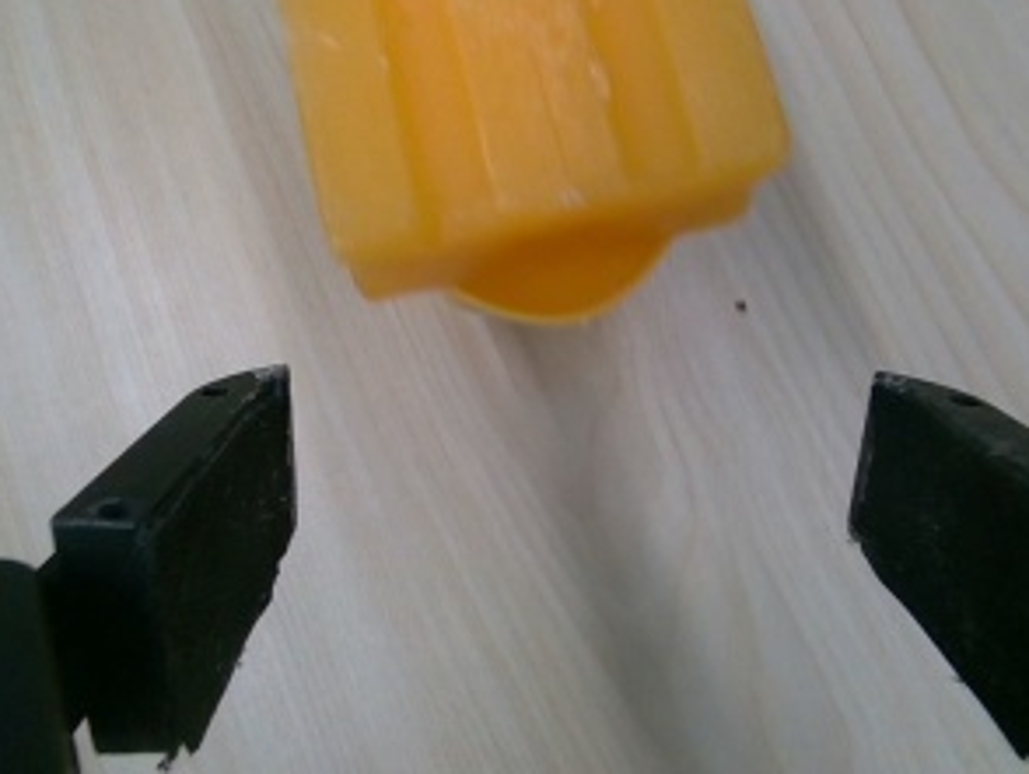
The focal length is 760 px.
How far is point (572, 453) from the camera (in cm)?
18.7
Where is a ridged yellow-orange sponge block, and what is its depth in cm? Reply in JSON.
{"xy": [540, 99], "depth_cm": 11.2}
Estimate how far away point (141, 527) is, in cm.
6.2
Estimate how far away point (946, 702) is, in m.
0.18
